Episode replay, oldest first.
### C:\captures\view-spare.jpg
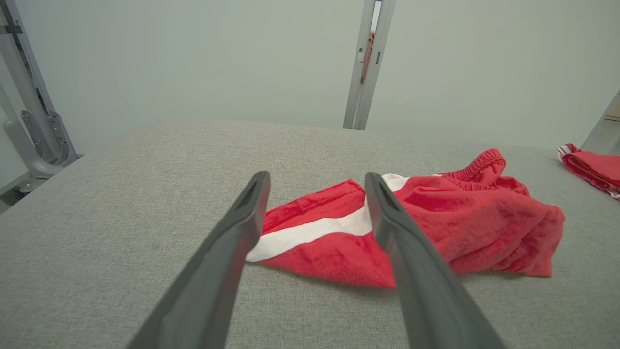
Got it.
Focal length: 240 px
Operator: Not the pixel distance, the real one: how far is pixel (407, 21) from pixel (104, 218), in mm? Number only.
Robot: 810
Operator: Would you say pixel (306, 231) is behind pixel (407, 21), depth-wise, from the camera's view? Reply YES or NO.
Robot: NO
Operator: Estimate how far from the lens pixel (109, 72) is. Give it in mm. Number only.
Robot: 721
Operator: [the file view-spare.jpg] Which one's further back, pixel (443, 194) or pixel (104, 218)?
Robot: pixel (104, 218)
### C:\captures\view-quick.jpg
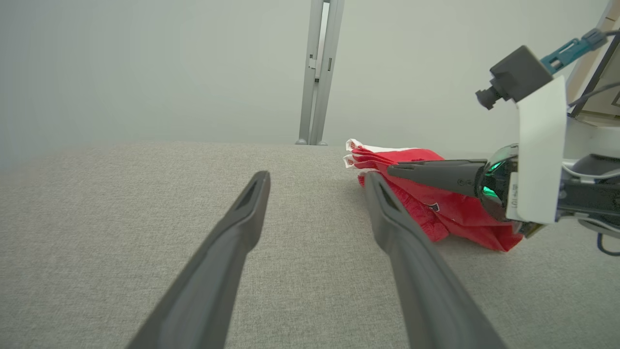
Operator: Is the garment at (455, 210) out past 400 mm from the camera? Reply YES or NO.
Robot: NO
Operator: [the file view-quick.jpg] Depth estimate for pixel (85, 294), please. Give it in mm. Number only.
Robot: 180
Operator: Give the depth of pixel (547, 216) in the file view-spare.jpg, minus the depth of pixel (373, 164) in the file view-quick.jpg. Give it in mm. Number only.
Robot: -100
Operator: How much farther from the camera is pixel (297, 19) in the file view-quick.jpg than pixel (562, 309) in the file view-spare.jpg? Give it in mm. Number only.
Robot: 420
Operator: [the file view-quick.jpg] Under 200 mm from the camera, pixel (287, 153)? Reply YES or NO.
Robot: NO
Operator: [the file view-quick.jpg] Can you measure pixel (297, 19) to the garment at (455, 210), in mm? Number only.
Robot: 607
